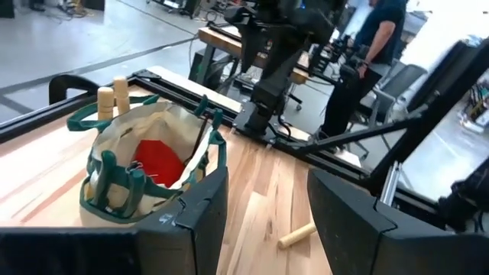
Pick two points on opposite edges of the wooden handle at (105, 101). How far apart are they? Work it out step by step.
Physical size ≈ 3.8 cm
Edge pixels: (105, 87), (105, 119)
Size in pixels = 119 − 87 = 32 px
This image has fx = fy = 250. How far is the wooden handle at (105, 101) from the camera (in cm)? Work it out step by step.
Depth = focal length × physical size ÷ size in pixels = 250 × 3.8 ÷ 32 = 29.7 cm
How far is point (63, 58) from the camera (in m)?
2.304
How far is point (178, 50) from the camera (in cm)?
365.8
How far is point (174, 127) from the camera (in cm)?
41.0
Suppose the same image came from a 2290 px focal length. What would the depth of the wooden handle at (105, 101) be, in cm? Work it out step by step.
Depth = focal length × physical size ÷ size in pixels = 2290 × 3.8 ÷ 32 = 271.9 cm
